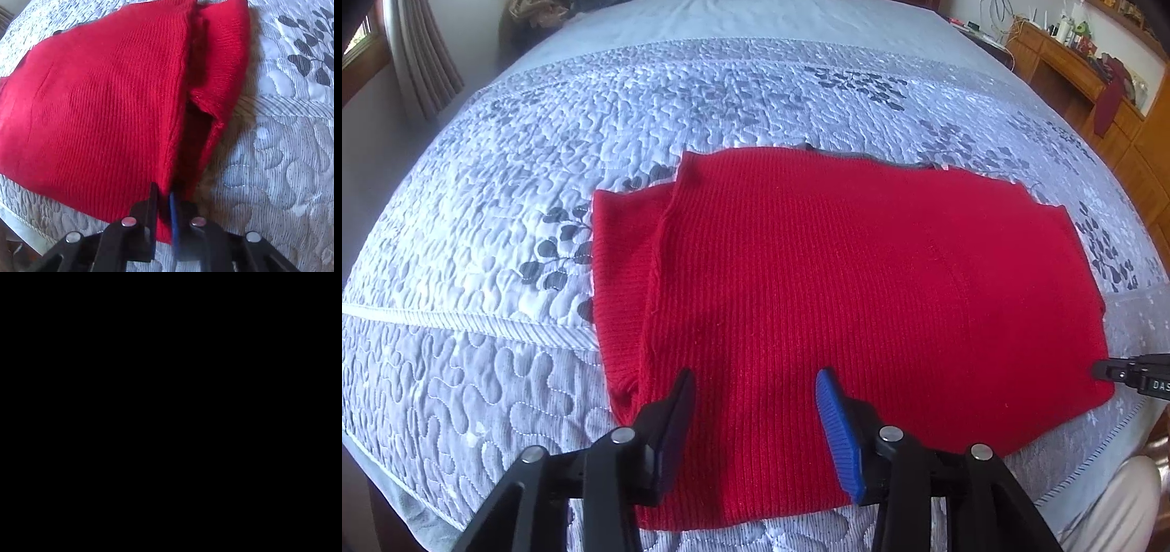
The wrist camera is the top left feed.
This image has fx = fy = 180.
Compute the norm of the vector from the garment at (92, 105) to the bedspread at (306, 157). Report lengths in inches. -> 7.3 inches
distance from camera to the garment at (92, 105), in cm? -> 15.0 centimeters
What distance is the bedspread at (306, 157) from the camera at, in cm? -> 10.3 centimeters
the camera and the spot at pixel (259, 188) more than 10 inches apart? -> No
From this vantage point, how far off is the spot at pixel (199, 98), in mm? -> 113 millimeters
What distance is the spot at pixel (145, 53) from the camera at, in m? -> 0.145 meters
